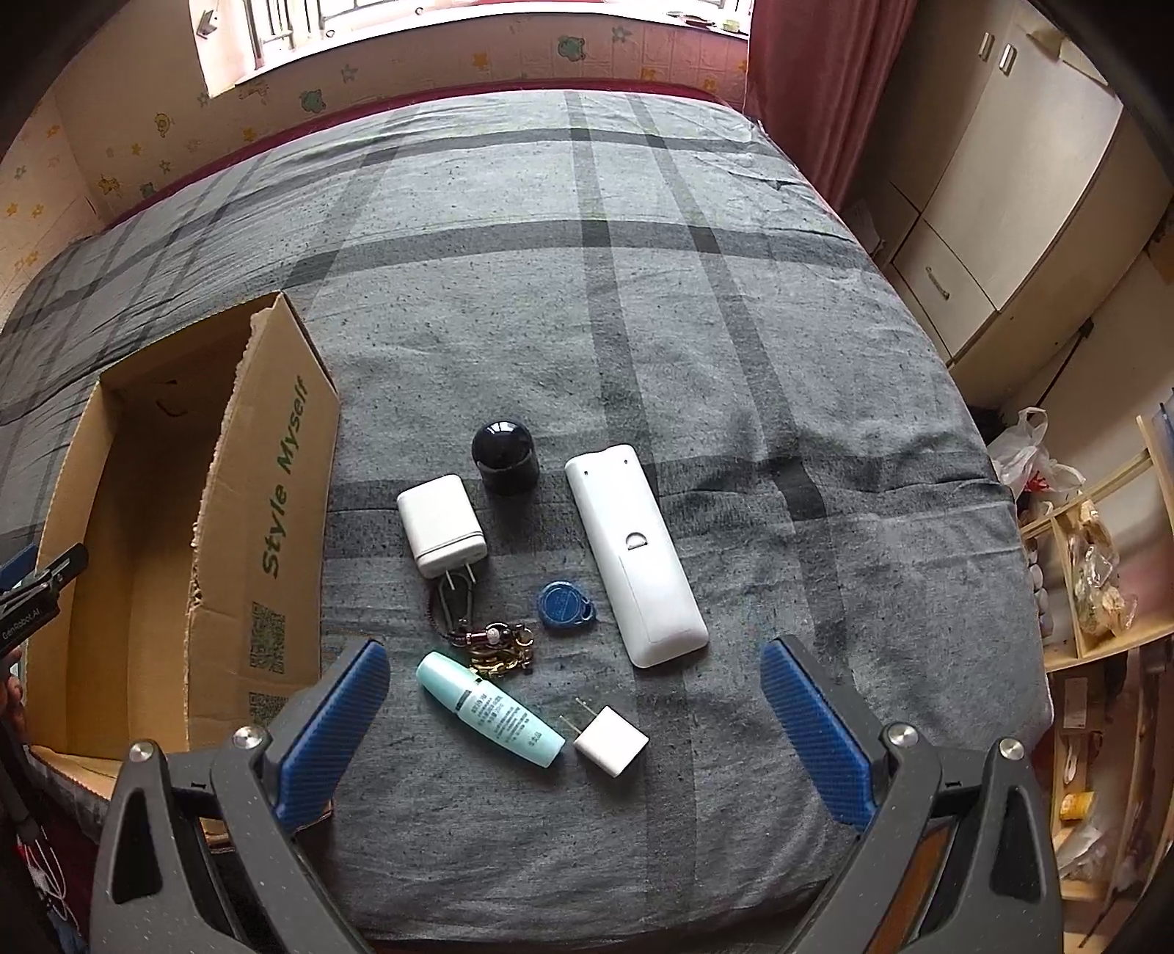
[request] From the camera's angle, does the white charger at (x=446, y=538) head right if it's pushed away from the white remote?
Options: no | yes
[reply] no
[request] To push the white remote closer to the white charger, which way in the camera image should the gripper shove it, left or right?
Options: right | left
[reply] left
[request] If detections are sorted by top-left-origin y in ascending order, which comes first, the black knob or the white remote?
Options: the black knob | the white remote
[reply] the black knob
[request] Which side of the photo, top or bottom, should a crop start from so that the white charger disappears before the teal tube?
Options: top | bottom
[reply] top
